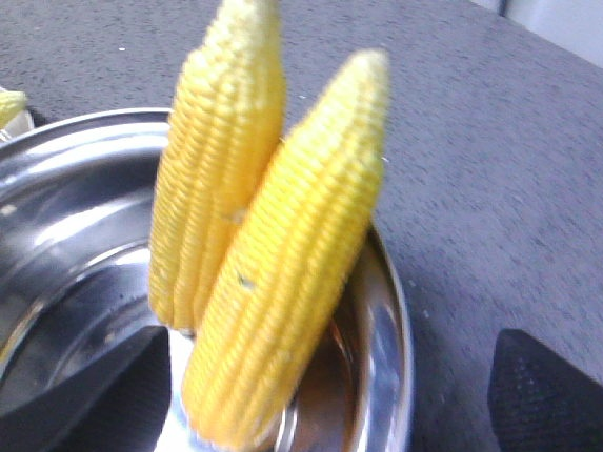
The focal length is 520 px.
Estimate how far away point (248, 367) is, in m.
0.202
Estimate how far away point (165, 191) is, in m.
0.212
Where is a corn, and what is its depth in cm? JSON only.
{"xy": [296, 247], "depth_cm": 18.1}
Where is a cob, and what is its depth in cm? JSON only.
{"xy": [13, 100], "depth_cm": 39.6}
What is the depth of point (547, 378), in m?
0.095
